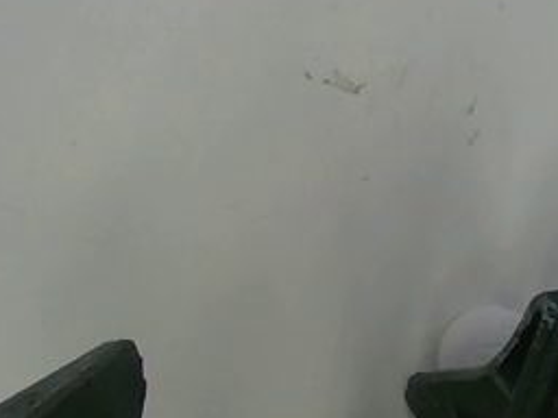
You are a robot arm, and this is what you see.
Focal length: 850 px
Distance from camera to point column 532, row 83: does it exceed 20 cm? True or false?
true

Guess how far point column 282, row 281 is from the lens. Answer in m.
0.337 m

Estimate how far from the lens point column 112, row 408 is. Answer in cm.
13.6 cm

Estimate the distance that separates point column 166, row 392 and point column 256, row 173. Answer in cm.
9.5 cm

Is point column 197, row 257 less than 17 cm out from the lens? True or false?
false

